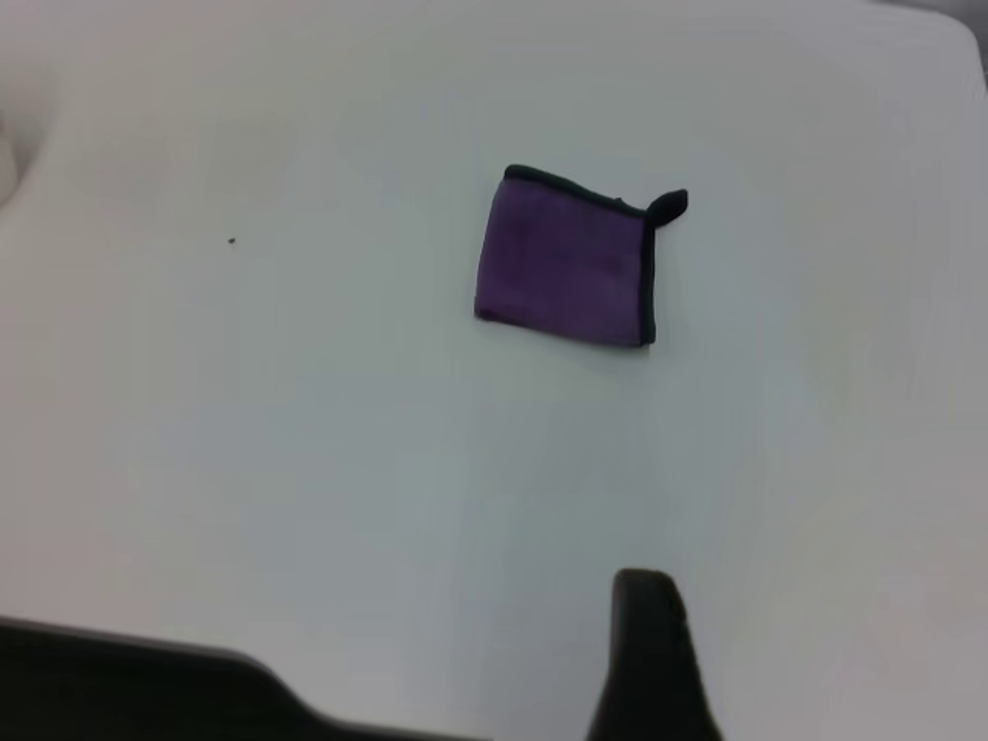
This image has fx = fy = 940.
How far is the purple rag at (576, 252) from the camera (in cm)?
59.2
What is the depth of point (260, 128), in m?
0.627
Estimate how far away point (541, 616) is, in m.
0.492
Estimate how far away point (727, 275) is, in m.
0.610
